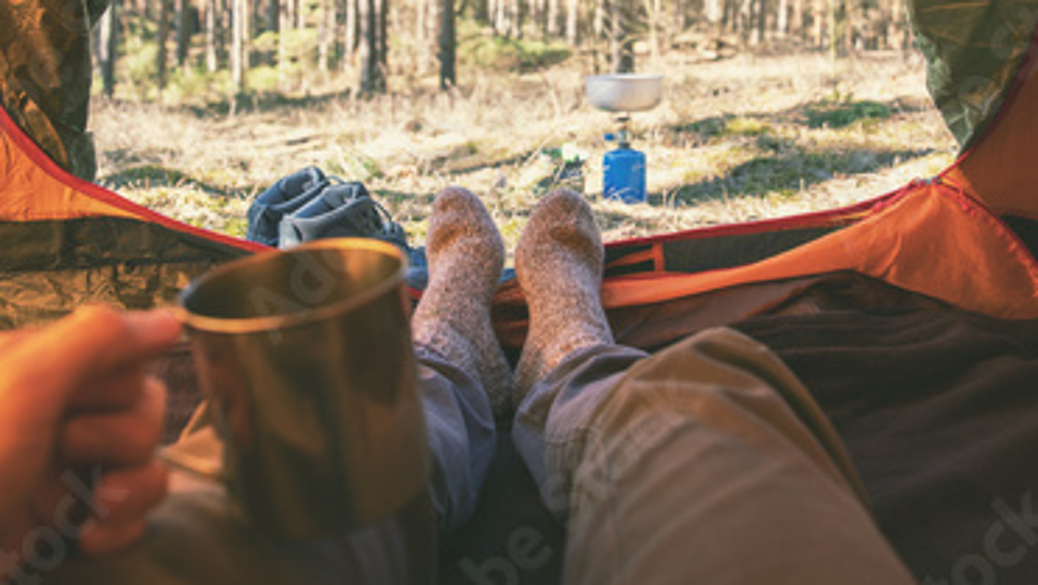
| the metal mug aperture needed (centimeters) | 7.7 |
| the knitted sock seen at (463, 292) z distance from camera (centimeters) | 87.6 |
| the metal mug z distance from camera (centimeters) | 35.2 |
